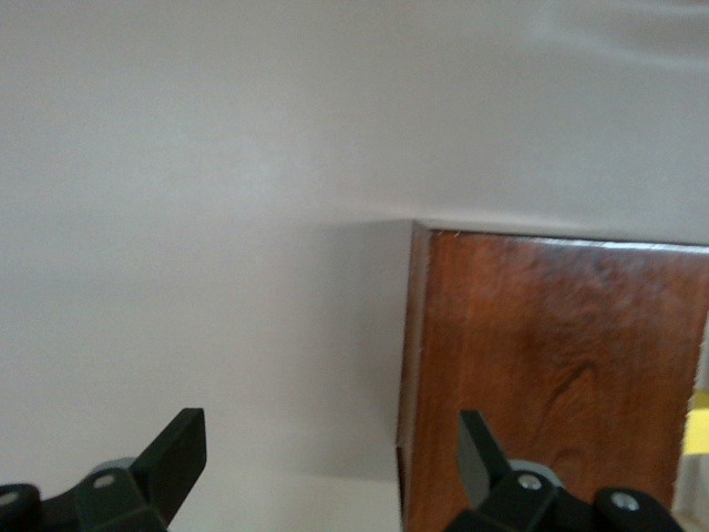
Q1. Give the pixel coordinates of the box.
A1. (553,371)

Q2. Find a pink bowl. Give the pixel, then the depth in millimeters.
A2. not found

